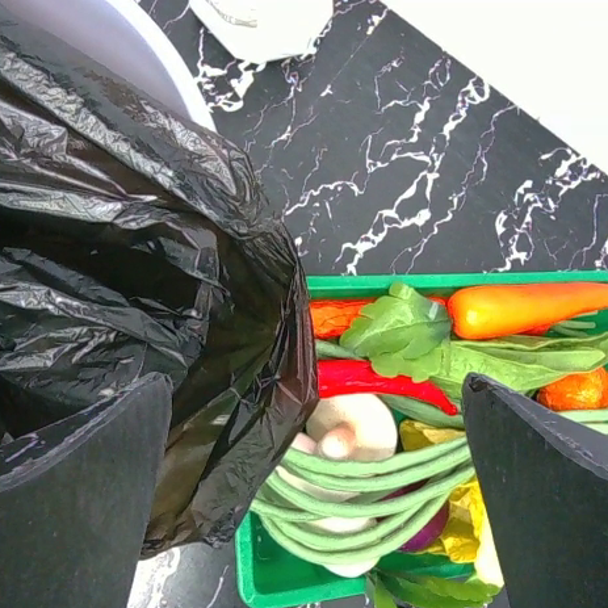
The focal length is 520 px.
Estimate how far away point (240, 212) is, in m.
0.190
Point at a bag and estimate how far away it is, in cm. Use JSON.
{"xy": [92, 243], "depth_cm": 19.1}
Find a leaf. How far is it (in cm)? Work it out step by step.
Pixel: (405, 325)
Edge pixels: (362, 308), (432, 349)
Size in pixels = √((432 − 362)² + (349 − 308)²) = 81 px
Physical size ≈ 6.6 cm
Distance from the camera = focal length × physical size ÷ size in pixels = 520 × 6.6 ÷ 81 = 42.4 cm
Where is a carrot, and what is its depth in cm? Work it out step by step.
Pixel: (490, 311)
Edge pixels: (535, 283), (540, 328)
Size in pixels = √((540 − 535)² + (328 − 283)²) = 45 px
Physical size ≈ 3.9 cm
Distance from the camera = focal length × physical size ÷ size in pixels = 520 × 3.9 ÷ 45 = 45.1 cm
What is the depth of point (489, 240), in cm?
53.3
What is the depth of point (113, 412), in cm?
10.9
